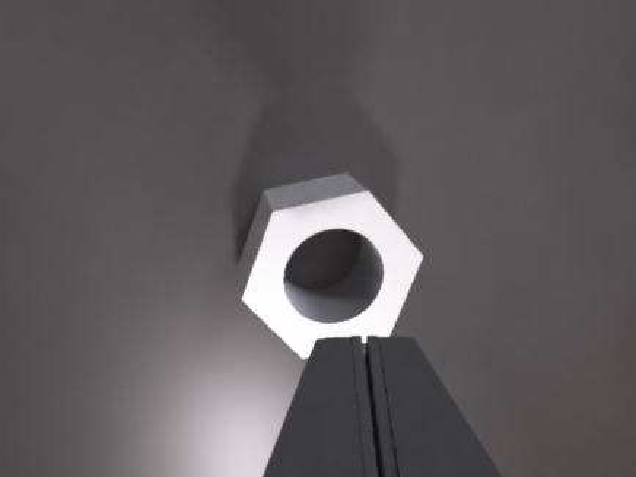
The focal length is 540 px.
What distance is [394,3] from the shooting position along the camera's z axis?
131 mm

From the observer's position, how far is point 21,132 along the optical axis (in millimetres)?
124

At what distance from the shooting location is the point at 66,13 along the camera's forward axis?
0.118 m

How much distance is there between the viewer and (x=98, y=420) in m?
0.152

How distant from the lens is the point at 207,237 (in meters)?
0.141

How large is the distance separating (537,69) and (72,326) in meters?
0.140

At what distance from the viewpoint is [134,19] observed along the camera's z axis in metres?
0.121

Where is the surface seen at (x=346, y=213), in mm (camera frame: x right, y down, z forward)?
(6, -6, 124)

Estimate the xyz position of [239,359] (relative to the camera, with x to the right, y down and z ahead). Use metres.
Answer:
(-0.022, 0.034, 0.154)

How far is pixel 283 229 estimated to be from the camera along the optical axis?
123mm

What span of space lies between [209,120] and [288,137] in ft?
0.066

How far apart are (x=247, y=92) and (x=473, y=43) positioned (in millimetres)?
59

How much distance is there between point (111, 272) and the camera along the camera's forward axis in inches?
5.47

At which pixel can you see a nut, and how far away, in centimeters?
(339, 302), 14.3 centimeters
